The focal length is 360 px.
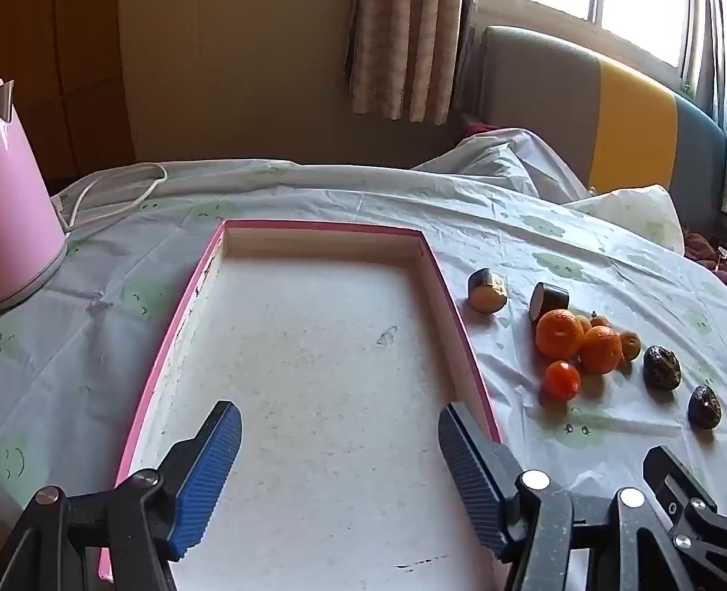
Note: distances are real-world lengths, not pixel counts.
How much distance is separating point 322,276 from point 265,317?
69 mm

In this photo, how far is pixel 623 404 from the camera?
0.23 m

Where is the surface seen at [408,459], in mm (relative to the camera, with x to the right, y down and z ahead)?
(26, 91, 187)

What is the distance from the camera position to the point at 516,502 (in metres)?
0.07

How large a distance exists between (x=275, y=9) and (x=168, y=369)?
1366mm

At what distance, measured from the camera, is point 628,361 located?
26.2 cm

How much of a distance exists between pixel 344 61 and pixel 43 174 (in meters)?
1.17

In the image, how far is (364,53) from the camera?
36.63 inches

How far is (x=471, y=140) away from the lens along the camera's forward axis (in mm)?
763

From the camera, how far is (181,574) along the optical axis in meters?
0.12

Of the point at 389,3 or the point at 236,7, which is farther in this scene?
the point at 236,7

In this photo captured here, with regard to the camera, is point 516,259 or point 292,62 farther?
point 292,62

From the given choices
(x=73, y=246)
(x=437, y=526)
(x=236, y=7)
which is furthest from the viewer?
(x=236, y=7)

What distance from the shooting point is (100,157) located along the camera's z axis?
1.18 meters

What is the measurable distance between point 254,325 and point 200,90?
1421 millimetres

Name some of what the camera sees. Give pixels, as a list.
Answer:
- bare pink-rimmed tray (456, 304)

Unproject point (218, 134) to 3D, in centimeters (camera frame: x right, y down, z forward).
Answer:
(-59.8, -68.3, 132.6)

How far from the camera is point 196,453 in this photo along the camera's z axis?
3.06 inches
